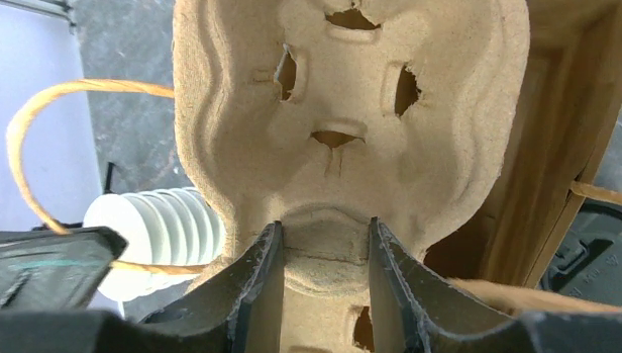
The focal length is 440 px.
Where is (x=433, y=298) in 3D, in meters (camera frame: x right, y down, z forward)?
(0.024, 0.023, 0.082)

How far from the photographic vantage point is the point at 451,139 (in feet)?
0.472

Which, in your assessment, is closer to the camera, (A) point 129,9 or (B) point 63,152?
(A) point 129,9

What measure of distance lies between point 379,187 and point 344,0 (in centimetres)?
6.6

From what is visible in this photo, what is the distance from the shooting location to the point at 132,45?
676 millimetres

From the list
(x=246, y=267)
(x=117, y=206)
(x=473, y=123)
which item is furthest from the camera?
(x=117, y=206)

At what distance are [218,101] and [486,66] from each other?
83 mm

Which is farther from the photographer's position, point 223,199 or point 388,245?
point 223,199

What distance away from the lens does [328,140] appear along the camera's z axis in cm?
17.3

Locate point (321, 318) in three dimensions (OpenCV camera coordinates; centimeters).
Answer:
(0.4, 5.6, 17.3)

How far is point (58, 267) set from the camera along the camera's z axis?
0.183m

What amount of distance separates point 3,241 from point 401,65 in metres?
0.178

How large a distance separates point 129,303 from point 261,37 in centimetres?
68.8

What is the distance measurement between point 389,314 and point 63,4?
910mm

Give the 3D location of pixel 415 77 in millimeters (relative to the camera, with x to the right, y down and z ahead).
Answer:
(38, -36, 158)

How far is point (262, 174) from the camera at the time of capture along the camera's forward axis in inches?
6.19

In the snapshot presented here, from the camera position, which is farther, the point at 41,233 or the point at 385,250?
the point at 41,233

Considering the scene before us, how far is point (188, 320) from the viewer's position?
0.072 meters

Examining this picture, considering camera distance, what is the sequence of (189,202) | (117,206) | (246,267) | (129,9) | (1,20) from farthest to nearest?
(1,20)
(129,9)
(189,202)
(117,206)
(246,267)

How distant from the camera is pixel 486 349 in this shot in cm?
3.8

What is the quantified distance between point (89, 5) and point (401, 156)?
0.742 meters

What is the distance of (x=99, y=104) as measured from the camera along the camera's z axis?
0.732 metres

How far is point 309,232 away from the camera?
5.92 inches
